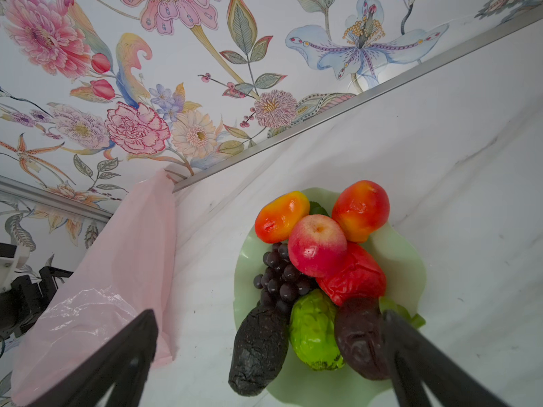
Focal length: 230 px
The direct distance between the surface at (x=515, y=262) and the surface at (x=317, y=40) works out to three hundred sixty-two millimetres.
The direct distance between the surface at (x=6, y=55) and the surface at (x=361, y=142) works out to five hundred ninety-one millimetres.
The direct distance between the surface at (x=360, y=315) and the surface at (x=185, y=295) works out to three hundred sixty-two millimetres.
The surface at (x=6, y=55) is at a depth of three hundred forty-seven millimetres.
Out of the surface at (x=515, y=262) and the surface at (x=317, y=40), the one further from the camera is the surface at (x=317, y=40).
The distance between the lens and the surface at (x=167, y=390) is four hundred millimetres.
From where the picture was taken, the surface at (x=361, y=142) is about three hundred sixty-four millimetres away.
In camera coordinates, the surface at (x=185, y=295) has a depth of four hundred fifty-five millimetres.
